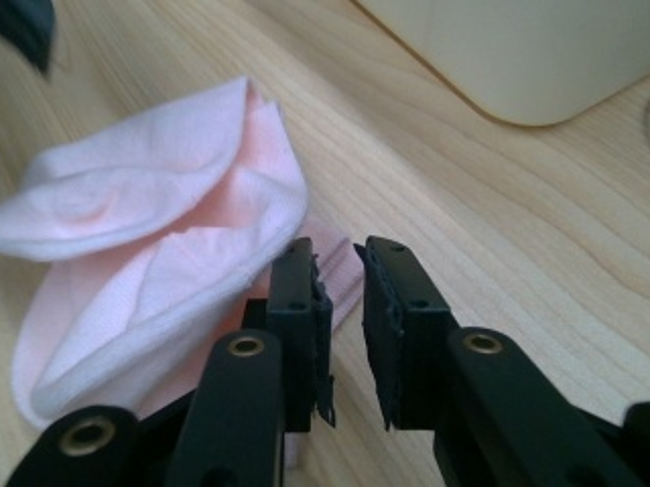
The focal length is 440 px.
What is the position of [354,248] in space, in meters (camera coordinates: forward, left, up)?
(0.130, -0.008, -0.001)

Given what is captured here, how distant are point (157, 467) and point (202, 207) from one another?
5.7cm

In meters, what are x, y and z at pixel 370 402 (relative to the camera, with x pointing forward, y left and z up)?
(0.121, -0.012, -0.043)

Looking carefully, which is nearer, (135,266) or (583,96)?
(135,266)

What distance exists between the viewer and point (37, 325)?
0.416ft

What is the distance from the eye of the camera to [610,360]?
0.128m

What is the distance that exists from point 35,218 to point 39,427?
2.37 inches

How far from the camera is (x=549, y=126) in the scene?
6.73 inches

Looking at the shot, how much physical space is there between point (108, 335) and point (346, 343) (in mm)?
66

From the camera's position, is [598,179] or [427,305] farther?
[598,179]

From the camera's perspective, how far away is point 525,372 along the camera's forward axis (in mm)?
63

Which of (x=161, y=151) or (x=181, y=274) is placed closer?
(x=181, y=274)

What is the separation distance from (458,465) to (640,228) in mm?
123

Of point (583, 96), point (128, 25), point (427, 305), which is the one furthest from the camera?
point (128, 25)

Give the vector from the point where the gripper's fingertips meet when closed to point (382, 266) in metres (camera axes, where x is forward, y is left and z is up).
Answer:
(-0.027, -0.008, 0.002)

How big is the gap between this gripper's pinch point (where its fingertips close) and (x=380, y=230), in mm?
41

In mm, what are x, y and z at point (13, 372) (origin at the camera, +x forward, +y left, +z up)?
(122, 90, -37)

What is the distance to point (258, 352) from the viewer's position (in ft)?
0.214

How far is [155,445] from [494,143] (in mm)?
153

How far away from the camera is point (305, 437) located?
0.382ft

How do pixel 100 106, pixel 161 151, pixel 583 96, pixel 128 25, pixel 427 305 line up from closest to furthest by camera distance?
1. pixel 427 305
2. pixel 161 151
3. pixel 583 96
4. pixel 100 106
5. pixel 128 25

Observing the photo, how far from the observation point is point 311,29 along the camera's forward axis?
0.201 metres

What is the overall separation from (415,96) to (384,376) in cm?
13.1

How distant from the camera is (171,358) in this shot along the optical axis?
0.275ft

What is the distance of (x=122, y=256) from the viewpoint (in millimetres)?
99

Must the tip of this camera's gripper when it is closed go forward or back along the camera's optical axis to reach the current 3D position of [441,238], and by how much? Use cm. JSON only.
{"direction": "forward", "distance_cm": 3.4}

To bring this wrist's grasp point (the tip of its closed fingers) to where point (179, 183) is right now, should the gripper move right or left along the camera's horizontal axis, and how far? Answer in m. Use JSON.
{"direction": "left", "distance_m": 0.035}
